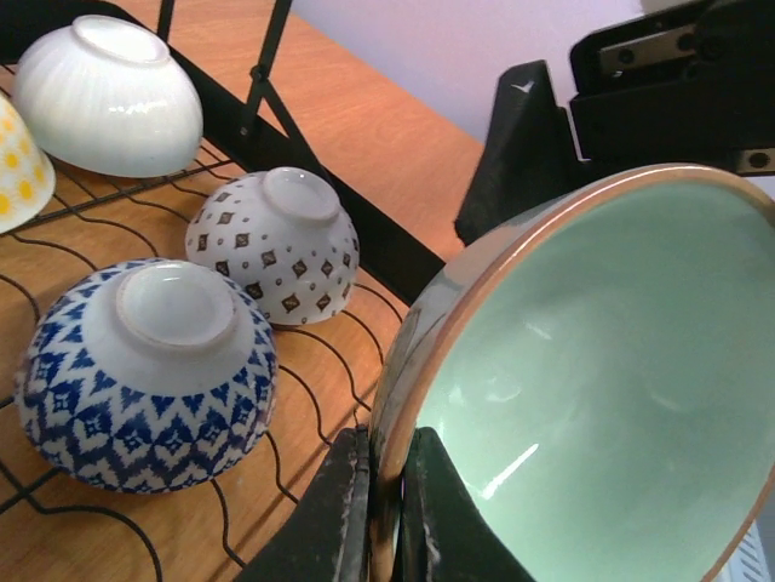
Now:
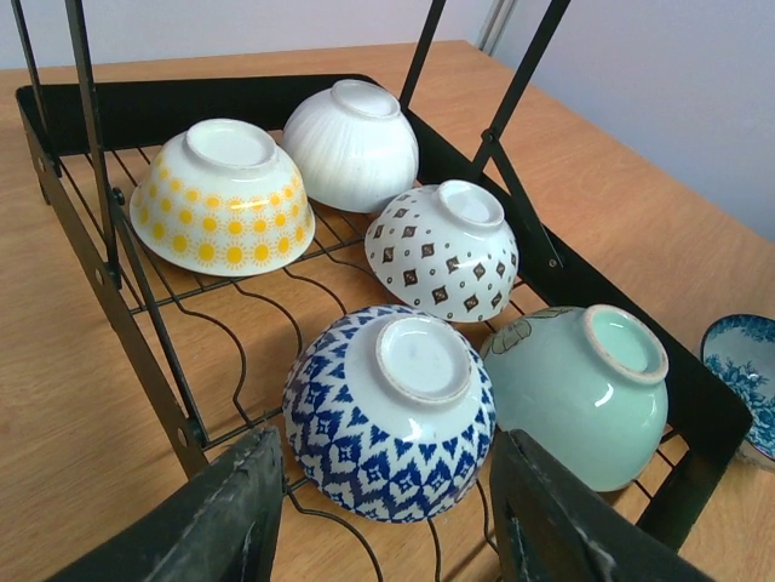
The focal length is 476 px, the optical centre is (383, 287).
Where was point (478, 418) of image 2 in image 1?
[252, 360]
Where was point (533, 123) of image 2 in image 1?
[324, 75]
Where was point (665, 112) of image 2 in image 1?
[444, 66]
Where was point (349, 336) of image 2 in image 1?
[87, 295]
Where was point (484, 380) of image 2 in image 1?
[258, 321]
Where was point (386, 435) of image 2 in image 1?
[141, 395]
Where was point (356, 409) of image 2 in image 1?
[99, 373]
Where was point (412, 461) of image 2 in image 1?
[176, 416]
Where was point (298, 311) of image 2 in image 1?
[42, 283]
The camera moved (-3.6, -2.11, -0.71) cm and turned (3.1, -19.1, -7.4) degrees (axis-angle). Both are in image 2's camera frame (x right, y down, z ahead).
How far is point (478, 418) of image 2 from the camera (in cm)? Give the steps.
Match in image 1: (252, 360)
Lens distortion: small
Corrected for the turn = (252, 360) rotated by (-3.1, 19.1, 7.4) degrees = (403, 377)
Parallax in x = 403 - 478 = -75 px
Pixels from centre = 403 - 383 = 20 px
Depth = (focal length * move right - pixels from centre * move ahead) / parallax = (476 * (-3.6) - 20 * (-0.71)) / (-75) = (-1713.6 - (-14.2)) / (-75) = -1699.4 / (-75) = 22.7 cm
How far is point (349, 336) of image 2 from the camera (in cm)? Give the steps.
Match in image 1: (87, 295)
Lens distortion: small
Corrected for the turn = (87, 295) rotated by (-3.1, 19.1, 7.4) degrees = (274, 294)
Parallax in x = 274 - 349 = -75 px
Pixels from centre = 274 - 383 = -109 px
Depth = (focal length * move right - pixels from centre * move ahead) / parallax = (476 * (-3.6) - (-109) * (-0.71)) / (-75) = (-1713.6 - 77.39) / (-75) = -1790.99 / (-75) = 23.9 cm
